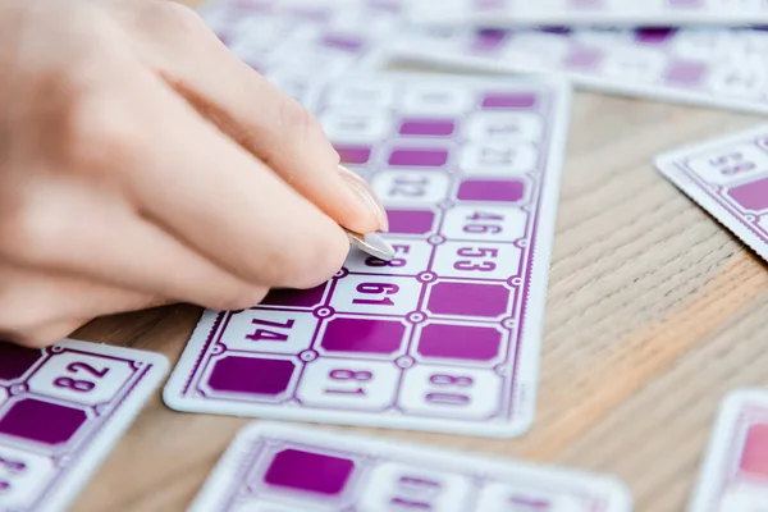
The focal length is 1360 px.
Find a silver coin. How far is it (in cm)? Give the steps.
Position in the image: (371, 245)
Endpoints: (344, 231), (393, 255)
Size in the image = √((393 - 344)² + (255 - 231)²) = 55 px
Physical size ≈ 1.1 cm
Distance from the camera = focal length × physical size / size in the image = 1360 × 1.1 / 55 = 27.2 cm
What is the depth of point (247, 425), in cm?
24.5
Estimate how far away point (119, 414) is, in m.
0.25
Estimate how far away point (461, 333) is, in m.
0.26
